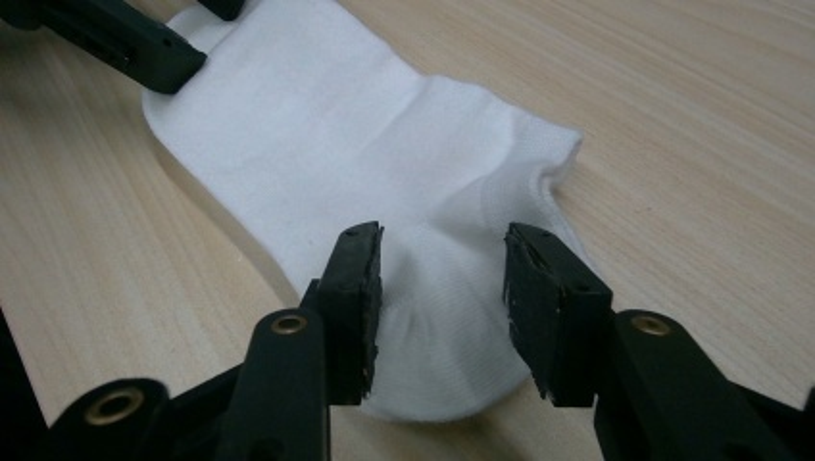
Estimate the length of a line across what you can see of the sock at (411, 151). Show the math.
Physical span ~ 7.6 cm
Opposite edges: (274, 256), (489, 92)
Span in the image = sqrt((489 - 274)**2 + (256 - 92)**2) = 270 px
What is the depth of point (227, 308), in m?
0.12
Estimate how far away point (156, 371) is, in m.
0.11
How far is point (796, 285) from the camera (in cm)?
11.1
